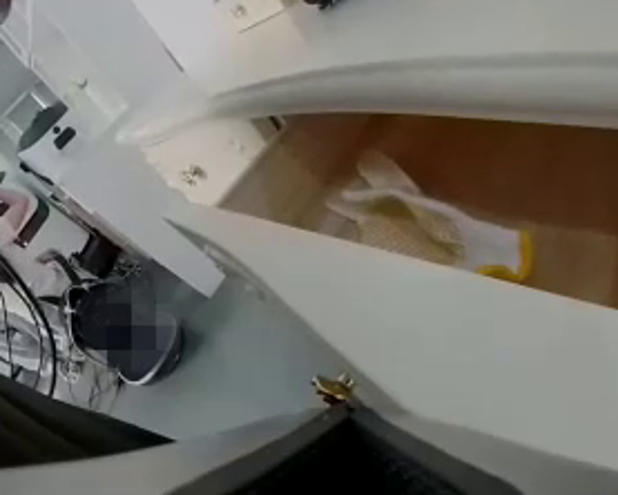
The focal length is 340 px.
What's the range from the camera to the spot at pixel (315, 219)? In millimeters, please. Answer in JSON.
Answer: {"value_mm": 330}
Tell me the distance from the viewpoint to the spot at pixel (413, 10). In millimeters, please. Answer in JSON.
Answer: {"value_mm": 192}
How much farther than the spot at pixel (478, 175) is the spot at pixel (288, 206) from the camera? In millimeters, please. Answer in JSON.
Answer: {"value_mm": 74}
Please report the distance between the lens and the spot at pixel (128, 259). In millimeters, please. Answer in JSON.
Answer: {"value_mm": 2038}
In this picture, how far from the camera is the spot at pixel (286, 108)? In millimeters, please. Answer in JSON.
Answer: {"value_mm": 231}
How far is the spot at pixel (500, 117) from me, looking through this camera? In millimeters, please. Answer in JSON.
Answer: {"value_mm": 119}
